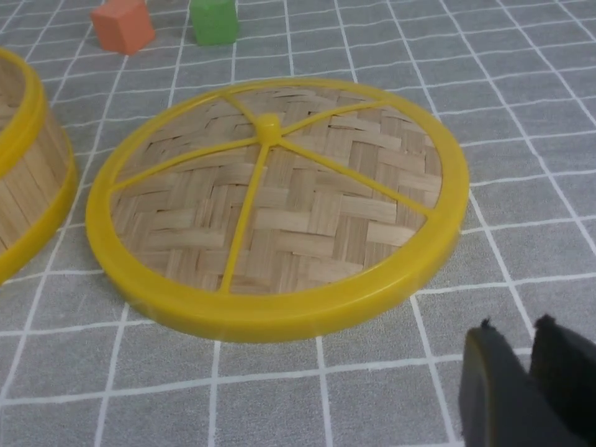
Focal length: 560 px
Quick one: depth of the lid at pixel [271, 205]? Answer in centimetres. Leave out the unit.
29.7
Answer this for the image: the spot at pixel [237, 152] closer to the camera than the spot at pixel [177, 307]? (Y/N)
N.
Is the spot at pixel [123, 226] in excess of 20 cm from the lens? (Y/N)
Y.
